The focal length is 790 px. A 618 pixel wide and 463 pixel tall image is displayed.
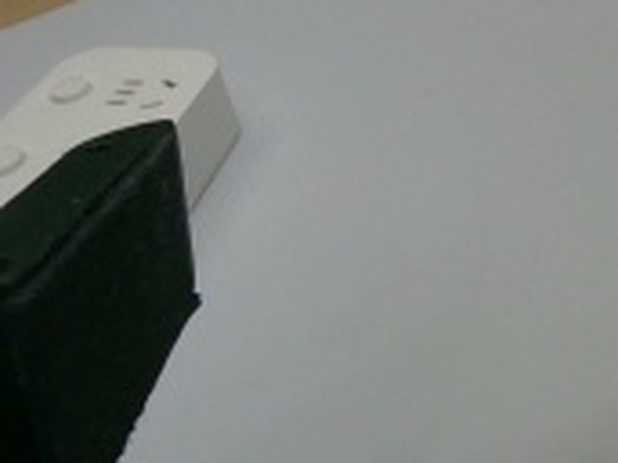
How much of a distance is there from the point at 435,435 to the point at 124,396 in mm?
117

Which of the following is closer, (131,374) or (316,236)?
(131,374)

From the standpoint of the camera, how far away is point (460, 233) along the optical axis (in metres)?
0.245

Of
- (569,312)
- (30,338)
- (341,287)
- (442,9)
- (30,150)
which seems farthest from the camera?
(442,9)

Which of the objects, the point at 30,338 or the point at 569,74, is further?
the point at 569,74

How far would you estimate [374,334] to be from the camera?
0.221m

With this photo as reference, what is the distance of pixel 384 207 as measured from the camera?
10.29 inches

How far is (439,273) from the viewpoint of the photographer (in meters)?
0.233

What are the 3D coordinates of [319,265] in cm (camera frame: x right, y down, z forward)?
(0.4, 1.0, 24.7)

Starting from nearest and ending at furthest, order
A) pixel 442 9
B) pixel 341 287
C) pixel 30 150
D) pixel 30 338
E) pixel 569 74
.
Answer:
pixel 30 338 → pixel 341 287 → pixel 30 150 → pixel 569 74 → pixel 442 9

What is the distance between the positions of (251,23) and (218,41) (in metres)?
0.021

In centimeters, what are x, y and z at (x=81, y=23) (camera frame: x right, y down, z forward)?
(-11.5, -10.8, 42.0)

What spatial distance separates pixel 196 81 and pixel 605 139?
0.148 meters

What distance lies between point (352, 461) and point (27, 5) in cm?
39.8

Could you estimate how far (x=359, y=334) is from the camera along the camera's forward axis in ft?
0.729

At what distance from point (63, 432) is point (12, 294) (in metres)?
0.015

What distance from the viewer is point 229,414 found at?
21.2 cm

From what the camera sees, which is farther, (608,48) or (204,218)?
(608,48)

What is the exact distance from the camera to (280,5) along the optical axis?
39.4cm

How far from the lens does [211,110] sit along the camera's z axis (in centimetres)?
29.1

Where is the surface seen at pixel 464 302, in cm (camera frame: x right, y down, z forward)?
(4.5, 2.0, 22.3)

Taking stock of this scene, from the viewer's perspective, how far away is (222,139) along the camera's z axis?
11.75 inches

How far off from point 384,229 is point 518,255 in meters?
0.045
